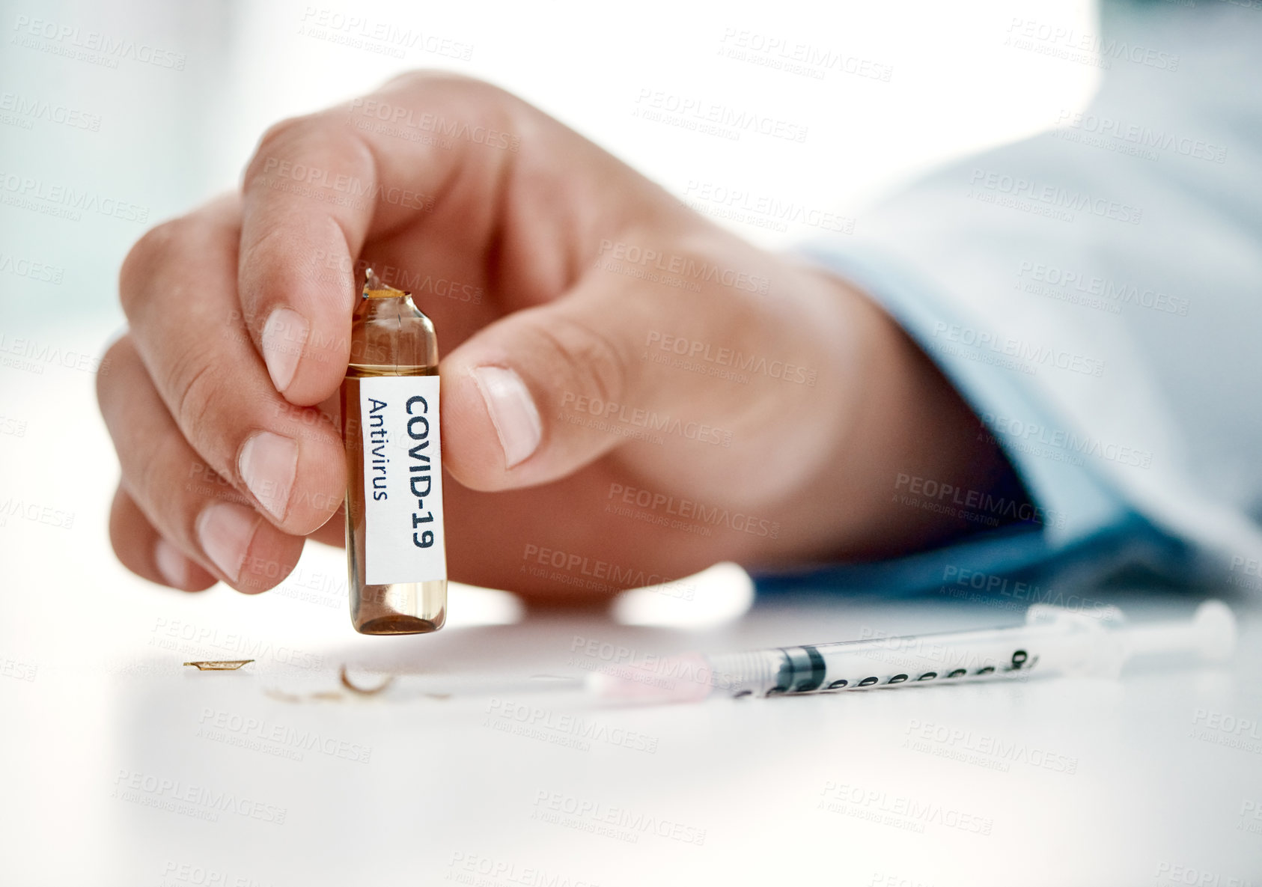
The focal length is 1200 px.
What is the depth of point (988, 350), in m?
0.204
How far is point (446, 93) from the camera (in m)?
0.209
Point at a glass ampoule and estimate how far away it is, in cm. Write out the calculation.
Location: (393, 465)
Opposite edges: (370, 269), (397, 632)
Size in pixels = √((397 − 370)² + (632 − 269)²) = 364 px
Actual size ≈ 4.5 cm
Depth = focal length × actual size ÷ size in pixels = 1200 × 4.5 ÷ 364 = 14.8 cm
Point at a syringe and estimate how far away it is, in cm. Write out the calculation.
Location: (929, 656)
Opposite edges: (586, 686), (1232, 631)
Size in pixels = √((1232 − 586)² + (686 − 631)²) = 648 px
Actual size ≈ 8.8 cm
Depth = focal length × actual size ÷ size in pixels = 1200 × 8.8 ÷ 648 = 16.3 cm
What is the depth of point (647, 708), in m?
0.152
